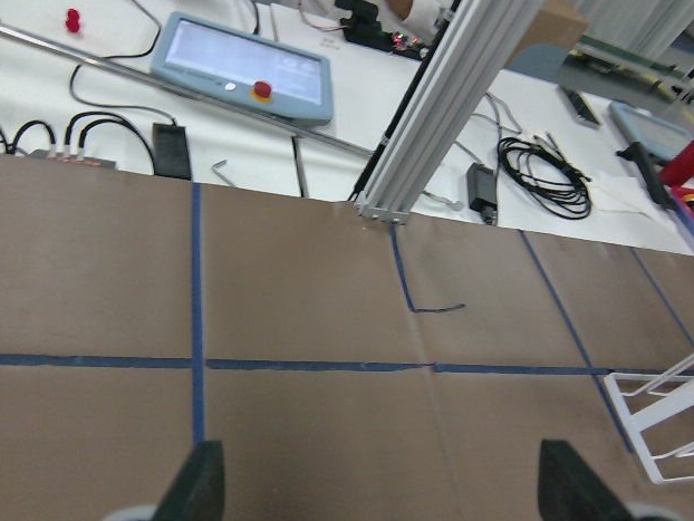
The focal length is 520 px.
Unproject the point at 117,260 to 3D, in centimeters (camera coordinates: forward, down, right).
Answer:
(48.9, 0.0, -21.7)

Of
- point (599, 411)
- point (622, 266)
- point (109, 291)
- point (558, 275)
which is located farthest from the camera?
point (622, 266)

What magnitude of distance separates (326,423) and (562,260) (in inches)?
16.04

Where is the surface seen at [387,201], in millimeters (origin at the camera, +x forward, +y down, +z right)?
(586, -67, 46)

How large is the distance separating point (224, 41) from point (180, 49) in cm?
6.9

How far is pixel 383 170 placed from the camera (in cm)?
55.5

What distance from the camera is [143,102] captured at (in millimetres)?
636

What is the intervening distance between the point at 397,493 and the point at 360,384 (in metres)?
0.104

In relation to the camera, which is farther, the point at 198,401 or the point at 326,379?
the point at 326,379

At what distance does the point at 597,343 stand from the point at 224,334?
0.451 m

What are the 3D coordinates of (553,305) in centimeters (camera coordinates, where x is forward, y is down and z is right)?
(64.1, 5.6, 25.7)

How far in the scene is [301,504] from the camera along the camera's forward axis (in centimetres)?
43.7

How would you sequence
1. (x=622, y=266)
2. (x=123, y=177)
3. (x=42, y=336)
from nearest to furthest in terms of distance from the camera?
(x=42, y=336), (x=123, y=177), (x=622, y=266)

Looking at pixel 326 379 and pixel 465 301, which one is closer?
pixel 326 379

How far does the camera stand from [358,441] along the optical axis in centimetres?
48.3

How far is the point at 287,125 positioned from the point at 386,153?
18.8 centimetres

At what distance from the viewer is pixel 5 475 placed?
37.0cm

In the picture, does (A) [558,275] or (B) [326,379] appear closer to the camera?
(B) [326,379]

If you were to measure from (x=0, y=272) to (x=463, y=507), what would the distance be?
467mm

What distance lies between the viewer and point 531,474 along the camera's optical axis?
51.9 centimetres

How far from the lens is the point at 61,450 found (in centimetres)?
39.0

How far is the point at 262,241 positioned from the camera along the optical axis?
0.544 m

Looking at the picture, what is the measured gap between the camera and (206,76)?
708 mm
